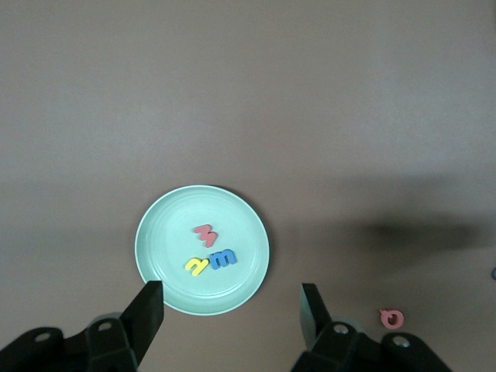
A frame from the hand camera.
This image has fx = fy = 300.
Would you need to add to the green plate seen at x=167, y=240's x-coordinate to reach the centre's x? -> yes
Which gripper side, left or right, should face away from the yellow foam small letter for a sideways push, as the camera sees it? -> right
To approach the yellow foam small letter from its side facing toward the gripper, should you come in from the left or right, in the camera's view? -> right
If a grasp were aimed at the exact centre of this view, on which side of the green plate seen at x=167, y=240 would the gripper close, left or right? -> right
